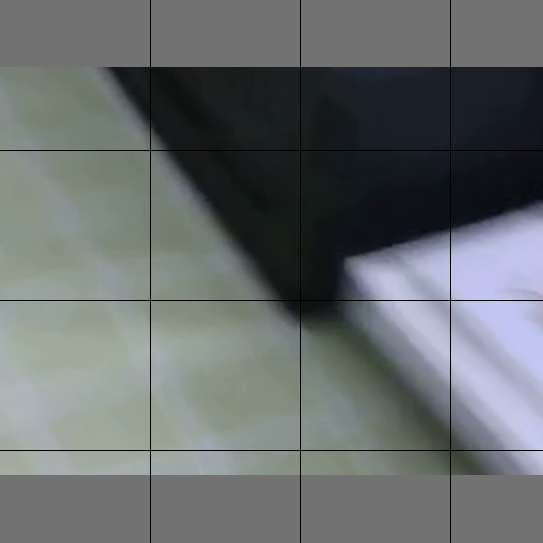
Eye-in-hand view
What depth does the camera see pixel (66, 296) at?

About 0.452 metres

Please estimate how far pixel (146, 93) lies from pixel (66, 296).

About 0.100 metres

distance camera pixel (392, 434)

About 0.415 metres

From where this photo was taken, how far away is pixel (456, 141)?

About 0.406 metres

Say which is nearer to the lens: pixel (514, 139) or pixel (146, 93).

Pixel (514, 139)

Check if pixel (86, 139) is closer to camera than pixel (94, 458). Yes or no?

No

